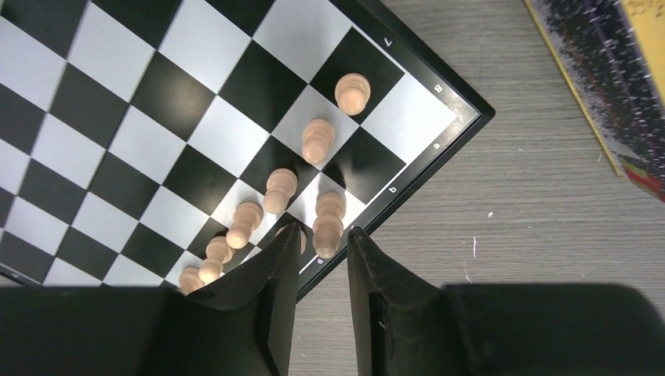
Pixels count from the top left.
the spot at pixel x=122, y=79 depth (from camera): 161 millimeters
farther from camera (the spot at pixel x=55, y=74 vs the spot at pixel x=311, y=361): The spot at pixel x=311, y=361
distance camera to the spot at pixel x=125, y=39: 153 millimeters
